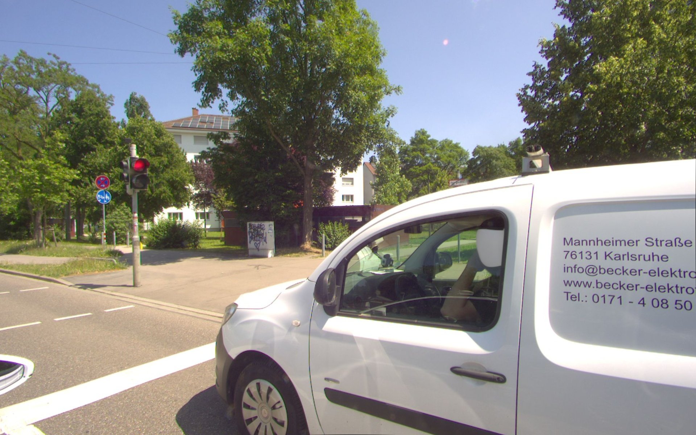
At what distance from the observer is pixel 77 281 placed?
31.1ft

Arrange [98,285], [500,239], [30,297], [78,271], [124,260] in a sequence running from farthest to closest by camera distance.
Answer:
[124,260]
[78,271]
[98,285]
[30,297]
[500,239]

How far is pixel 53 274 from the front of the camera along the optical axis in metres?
10.2

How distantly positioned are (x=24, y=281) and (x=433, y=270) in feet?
37.3

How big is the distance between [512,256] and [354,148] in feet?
43.7

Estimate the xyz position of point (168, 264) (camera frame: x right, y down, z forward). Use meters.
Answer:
(-6.20, 1.33, 12.29)

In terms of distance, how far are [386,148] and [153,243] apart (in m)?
13.6

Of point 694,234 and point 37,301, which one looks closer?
point 694,234

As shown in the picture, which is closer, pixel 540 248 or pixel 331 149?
pixel 540 248

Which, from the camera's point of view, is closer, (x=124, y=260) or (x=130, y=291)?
(x=130, y=291)

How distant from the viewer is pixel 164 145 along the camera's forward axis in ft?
95.9

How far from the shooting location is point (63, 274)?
10136mm

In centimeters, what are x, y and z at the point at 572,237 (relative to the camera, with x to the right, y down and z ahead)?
(95, 5, 150)

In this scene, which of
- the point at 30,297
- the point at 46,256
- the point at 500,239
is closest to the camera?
the point at 500,239

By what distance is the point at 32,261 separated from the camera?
13888 mm

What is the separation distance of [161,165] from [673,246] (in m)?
33.6

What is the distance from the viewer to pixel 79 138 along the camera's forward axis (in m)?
33.1

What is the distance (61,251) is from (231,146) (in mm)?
9255

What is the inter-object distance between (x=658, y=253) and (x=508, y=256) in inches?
21.6

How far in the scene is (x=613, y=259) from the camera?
1.35 metres

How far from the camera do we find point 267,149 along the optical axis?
58.3 ft

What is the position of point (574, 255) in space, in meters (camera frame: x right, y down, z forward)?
(0.92, 0.12, 1.44)

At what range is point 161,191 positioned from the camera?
28.5 metres
